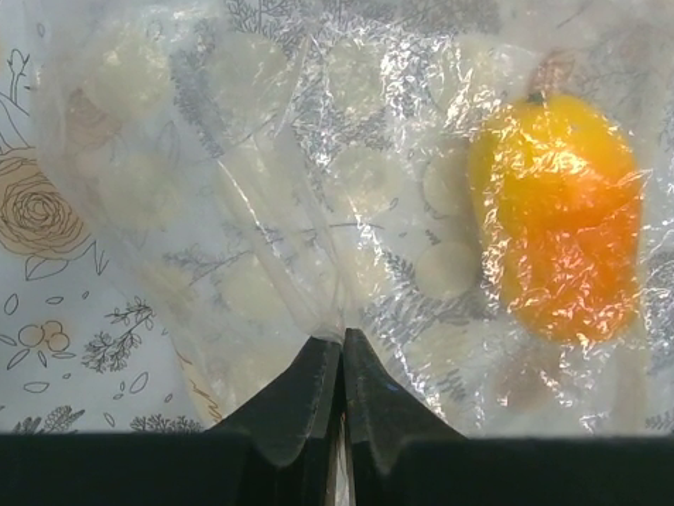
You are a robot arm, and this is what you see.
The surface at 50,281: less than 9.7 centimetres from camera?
no
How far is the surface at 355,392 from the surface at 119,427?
17.5 centimetres
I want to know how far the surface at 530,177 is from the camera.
20.6 centimetres
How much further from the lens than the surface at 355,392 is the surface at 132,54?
9.5 centimetres
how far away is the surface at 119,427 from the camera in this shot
23.3 centimetres
